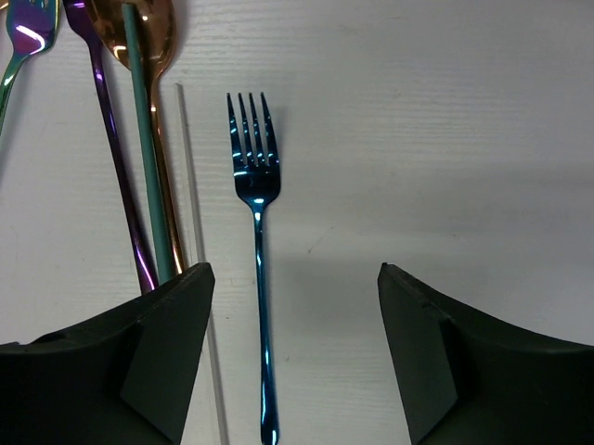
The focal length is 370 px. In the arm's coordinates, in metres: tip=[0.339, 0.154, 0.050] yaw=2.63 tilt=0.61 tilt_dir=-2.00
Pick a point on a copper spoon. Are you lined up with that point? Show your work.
Copper spoon: at (165, 38)
Going straight down, the gripper lands at: (300, 239)
Gap right in the picture ≈ -0.062 m
Gap up in the picture ≈ 0.098 m
Picture right, in the arm's axes = (cos(yaw), sin(yaw)) = (cos(2.63), sin(2.63)) = (-0.872, 0.490)
Picture up, in the arm's axes = (-sin(yaw), cos(yaw)) = (-0.490, -0.872)
Move = gap right · picture right + gap up · picture up = -0.062 · (-0.872, 0.490) + 0.098 · (-0.490, -0.872) = (0.006, -0.116) m
Goal = tip + move = (0.339, 0.154) + (0.006, -0.116) = (0.345, 0.038) m
Length of the move = √(0.006² + (-0.116)²) = 0.116 m
Lined up (within 0.02 m)? 0.116 ≥ 0.02, so no
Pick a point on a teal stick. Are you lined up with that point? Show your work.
Teal stick: at (144, 139)
Going straight down, the gripper lands at: (300, 239)
Gap right in the picture ≈ -0.076 m
Gap up in the picture ≈ 0.052 m
Picture right, in the arm's axes = (cos(yaw), sin(yaw)) = (cos(2.63), sin(2.63)) = (-0.872, 0.490)
Picture up, in the arm's axes = (-sin(yaw), cos(yaw)) = (-0.490, -0.872)
Move = gap right · picture right + gap up · picture up = -0.076 · (-0.872, 0.490) + 0.052 · (-0.490, -0.872) = (0.041, -0.083) m
Goal = tip + move = (0.339, 0.154) + (0.041, -0.083) = (0.380, 0.071) m
Length of the move = √(0.041² + (-0.083)²) = 0.093 m
Lined up (within 0.02 m)? 0.093 ≥ 0.02, so no
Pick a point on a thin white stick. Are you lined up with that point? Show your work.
Thin white stick: at (187, 185)
Going straight down, the gripper lands at: (300, 239)
Gap right in the picture ≈ -0.059 m
Gap up in the picture ≈ 0.029 m
Picture right, in the arm's axes = (cos(yaw), sin(yaw)) = (cos(2.63), sin(2.63)) = (-0.872, 0.490)
Picture up, in the arm's axes = (-sin(yaw), cos(yaw)) = (-0.490, -0.872)
Move = gap right · picture right + gap up · picture up = -0.059 · (-0.872, 0.490) + 0.029 · (-0.490, -0.872) = (0.037, -0.054) m
Goal = tip + move = (0.339, 0.154) + (0.037, -0.054) = (0.376, 0.100) m
Length of the move = √(0.037² + (-0.054)²) = 0.065 m
Lined up (within 0.02 m)? 0.065 ≥ 0.02, so no
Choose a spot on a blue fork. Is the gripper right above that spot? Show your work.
Blue fork: at (258, 269)
Going straight down, the gripper lands at: (300, 239)
Gap right in the picture ≈ -0.022 m
Gap up in the picture ≈ -0.016 m
Picture right, in the arm's axes = (cos(yaw), sin(yaw)) = (cos(2.63), sin(2.63)) = (-0.872, 0.490)
Picture up, in the arm's axes = (-sin(yaw), cos(yaw)) = (-0.490, -0.872)
Move = gap right · picture right + gap up · picture up = -0.022 · (-0.872, 0.490) + (-0.016) · (-0.490, -0.872) = (0.027, 0.003) m
Goal = tip + move = (0.339, 0.154) + (0.027, 0.003) = (0.366, 0.157) m
Length of the move = √(0.027² + 0.003²) = 0.027 m
Lined up (within 0.02 m)? 0.027 ≥ 0.02, so no
